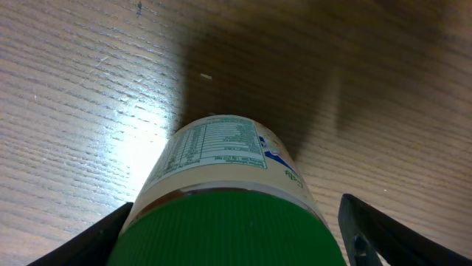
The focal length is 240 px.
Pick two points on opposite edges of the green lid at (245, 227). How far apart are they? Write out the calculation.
True size ≈ 5.1 cm
Opposite edges: (128, 228), (326, 227)
Size in pixels = √((326 − 128)² + (228 − 227)²) = 198 px
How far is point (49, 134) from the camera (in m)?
0.12
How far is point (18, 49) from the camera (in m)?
0.10
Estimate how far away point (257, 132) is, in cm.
10.0
